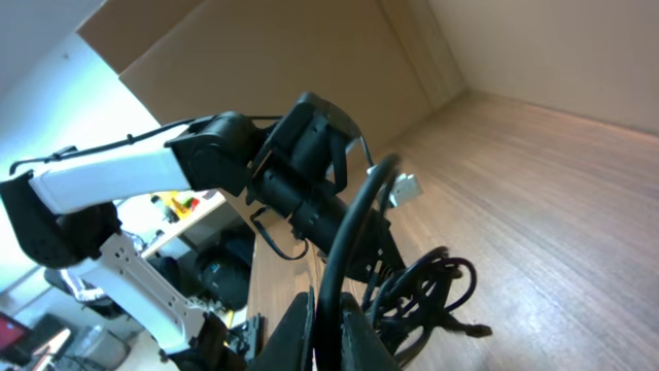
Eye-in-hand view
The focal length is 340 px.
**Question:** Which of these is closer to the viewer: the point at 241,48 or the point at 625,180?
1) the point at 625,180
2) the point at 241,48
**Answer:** 1

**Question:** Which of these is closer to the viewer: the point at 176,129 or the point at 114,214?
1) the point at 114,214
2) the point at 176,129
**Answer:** 2

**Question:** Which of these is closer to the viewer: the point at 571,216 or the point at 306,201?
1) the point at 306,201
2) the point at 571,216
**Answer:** 1

